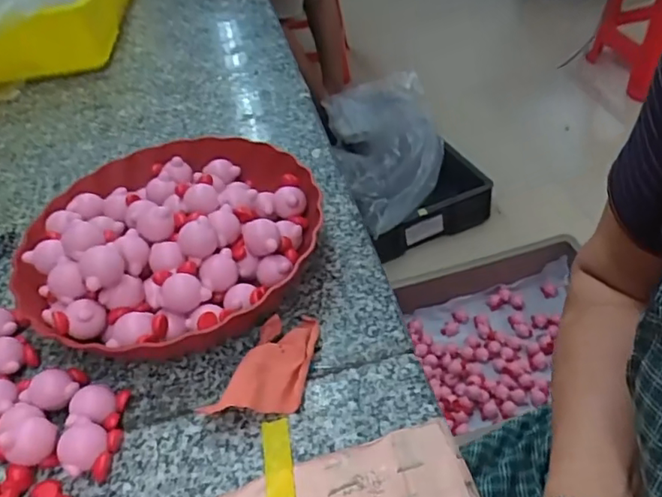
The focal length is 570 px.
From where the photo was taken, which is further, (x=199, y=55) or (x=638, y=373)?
(x=199, y=55)

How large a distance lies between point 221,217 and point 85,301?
120 mm

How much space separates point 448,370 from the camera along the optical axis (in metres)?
1.21

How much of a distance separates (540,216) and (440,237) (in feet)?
1.16

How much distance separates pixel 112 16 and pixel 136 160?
18.73 inches

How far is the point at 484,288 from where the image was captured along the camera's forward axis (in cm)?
136.0

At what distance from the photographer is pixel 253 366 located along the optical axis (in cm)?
38.5

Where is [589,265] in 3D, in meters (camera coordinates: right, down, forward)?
(0.185, 0.012, 0.399)

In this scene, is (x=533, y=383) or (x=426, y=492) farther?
(x=533, y=383)

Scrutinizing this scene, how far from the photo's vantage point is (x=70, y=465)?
0.36 metres

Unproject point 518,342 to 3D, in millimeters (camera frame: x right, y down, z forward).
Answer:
(428, 216, 1280)

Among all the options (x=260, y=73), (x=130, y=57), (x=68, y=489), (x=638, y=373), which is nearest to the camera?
(x=638, y=373)

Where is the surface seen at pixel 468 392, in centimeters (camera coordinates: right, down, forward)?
(28.6, 29.9, 116.7)

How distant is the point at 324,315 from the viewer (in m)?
0.45

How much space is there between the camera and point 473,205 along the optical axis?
1544 millimetres

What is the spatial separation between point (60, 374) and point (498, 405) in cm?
94.3

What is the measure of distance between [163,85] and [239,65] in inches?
4.22

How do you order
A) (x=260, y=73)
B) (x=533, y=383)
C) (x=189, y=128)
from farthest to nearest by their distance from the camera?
(x=533, y=383) → (x=260, y=73) → (x=189, y=128)

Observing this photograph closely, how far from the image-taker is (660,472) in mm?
256

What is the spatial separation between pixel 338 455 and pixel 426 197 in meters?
1.20

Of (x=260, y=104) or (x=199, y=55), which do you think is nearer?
(x=260, y=104)

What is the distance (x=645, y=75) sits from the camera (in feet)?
6.87

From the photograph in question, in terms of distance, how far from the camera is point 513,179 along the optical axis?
5.421 feet
